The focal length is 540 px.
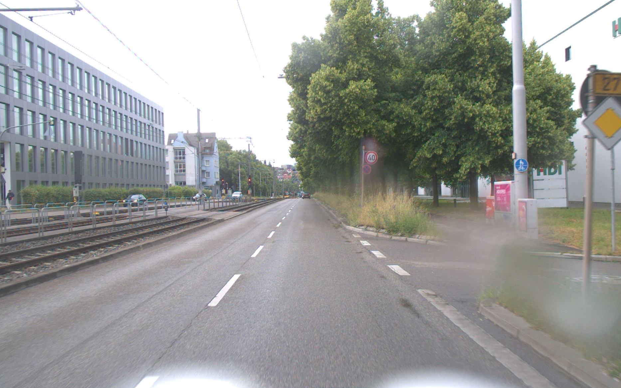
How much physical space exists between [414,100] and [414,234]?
14306 millimetres

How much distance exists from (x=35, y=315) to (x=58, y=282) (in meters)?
2.85

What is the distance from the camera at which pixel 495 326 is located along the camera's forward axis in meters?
6.37

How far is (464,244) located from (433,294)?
812 cm

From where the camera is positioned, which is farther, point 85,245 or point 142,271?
point 85,245

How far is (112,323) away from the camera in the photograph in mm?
6486

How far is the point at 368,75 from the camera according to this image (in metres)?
29.0

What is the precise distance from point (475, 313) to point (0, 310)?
6281mm

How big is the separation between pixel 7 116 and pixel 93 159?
20.4m

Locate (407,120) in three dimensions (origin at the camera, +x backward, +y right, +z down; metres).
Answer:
(-29.58, 5.34, -3.86)

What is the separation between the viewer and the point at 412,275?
10.2 m

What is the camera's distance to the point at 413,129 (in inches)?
1175

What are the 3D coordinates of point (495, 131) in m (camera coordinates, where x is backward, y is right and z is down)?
(-27.38, 9.49, -3.05)

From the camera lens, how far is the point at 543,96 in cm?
3044

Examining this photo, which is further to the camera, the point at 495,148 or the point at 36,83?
the point at 36,83

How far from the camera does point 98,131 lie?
75.5 meters

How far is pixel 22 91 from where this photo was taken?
5552cm

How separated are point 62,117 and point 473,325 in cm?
6630

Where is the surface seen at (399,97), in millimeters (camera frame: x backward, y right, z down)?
(-31279, 5229, -5382)

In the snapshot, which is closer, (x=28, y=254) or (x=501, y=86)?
(x=28, y=254)

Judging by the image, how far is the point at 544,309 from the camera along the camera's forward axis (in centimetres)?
603

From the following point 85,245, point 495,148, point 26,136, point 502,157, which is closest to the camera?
point 85,245

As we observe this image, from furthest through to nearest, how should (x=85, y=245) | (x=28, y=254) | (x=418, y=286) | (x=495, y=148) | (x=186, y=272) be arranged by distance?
(x=495, y=148) → (x=85, y=245) → (x=28, y=254) → (x=186, y=272) → (x=418, y=286)
